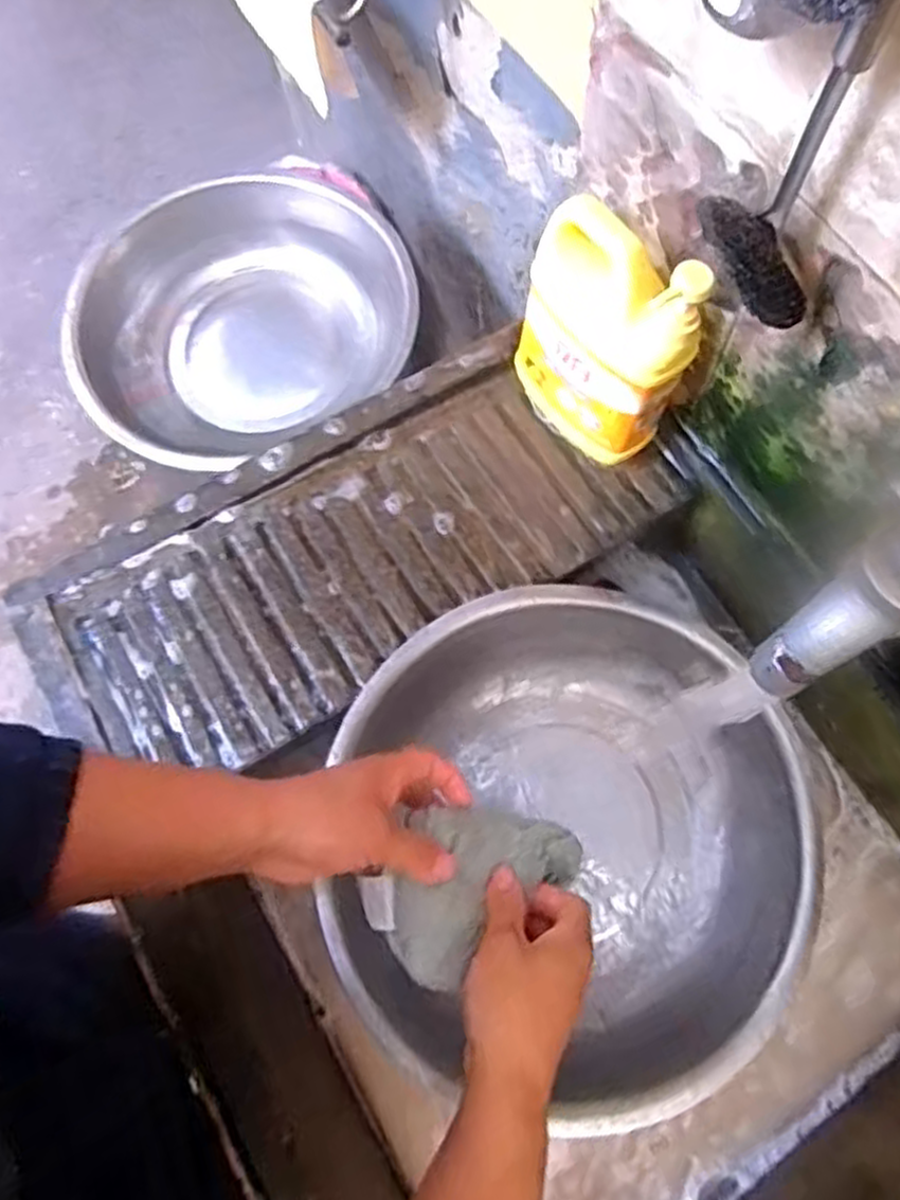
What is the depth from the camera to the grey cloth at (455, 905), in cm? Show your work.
Edges: (412, 981), (569, 830)
True size parallel to the image plane ≈ 13.3 cm
Apparent size = sqrt((569 - 412)^2 + (981 - 830)^2) = 218 px
Focal length ≈ 810 px
Depth = focal length * true size / apparent size = 810 * 13.3 / 218 = 49.4 cm
